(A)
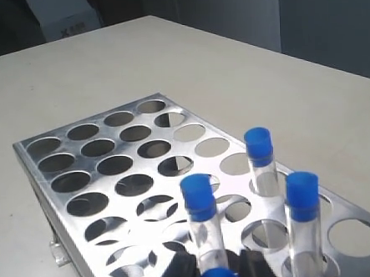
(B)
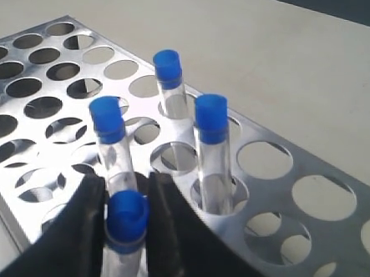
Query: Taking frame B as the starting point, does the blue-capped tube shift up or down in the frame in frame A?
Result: down
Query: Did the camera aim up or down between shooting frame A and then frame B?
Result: down
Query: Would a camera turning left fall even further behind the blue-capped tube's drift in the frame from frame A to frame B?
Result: no
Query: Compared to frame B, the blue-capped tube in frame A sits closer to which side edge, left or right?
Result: right
